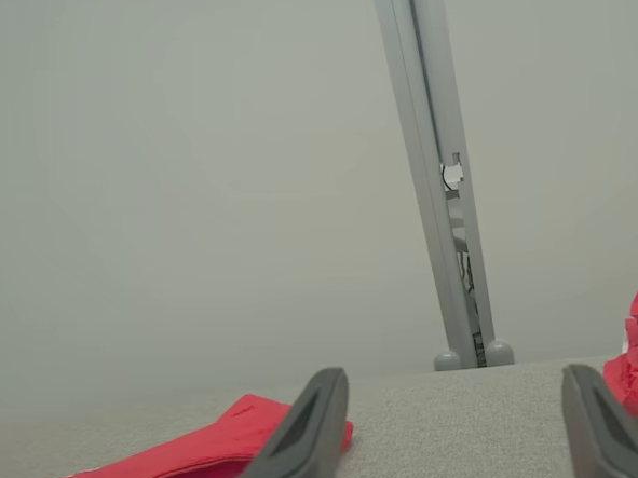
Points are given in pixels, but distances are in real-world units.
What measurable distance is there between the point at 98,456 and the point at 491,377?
12.10 inches

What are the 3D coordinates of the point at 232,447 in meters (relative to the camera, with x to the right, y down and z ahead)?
(-0.044, 0.108, 0.284)

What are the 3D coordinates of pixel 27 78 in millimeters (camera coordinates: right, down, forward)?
(-349, -195, 765)

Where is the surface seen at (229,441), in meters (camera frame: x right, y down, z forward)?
(-0.047, 0.110, 0.297)

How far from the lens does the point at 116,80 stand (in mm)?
732

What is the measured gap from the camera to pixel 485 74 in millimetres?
597

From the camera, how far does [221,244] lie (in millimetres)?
764

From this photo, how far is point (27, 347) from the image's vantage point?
0.93 meters

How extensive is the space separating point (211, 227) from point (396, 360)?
307mm

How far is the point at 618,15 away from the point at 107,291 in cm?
75.3

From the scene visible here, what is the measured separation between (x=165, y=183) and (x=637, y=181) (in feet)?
1.93

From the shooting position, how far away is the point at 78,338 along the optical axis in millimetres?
891

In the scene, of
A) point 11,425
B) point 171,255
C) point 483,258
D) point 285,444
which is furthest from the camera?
point 171,255

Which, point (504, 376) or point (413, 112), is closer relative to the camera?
point (504, 376)

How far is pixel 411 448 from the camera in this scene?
0.33 m

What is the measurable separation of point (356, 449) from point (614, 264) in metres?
0.44

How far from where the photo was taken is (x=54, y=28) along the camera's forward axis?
734 millimetres

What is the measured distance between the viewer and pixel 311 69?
25.83 inches

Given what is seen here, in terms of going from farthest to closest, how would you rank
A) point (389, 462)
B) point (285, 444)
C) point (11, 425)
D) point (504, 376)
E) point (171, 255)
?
point (171, 255) > point (11, 425) > point (504, 376) > point (389, 462) > point (285, 444)

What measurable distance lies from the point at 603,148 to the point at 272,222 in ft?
1.39

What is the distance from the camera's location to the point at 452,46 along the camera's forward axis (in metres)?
0.60

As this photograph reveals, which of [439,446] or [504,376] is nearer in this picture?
[439,446]
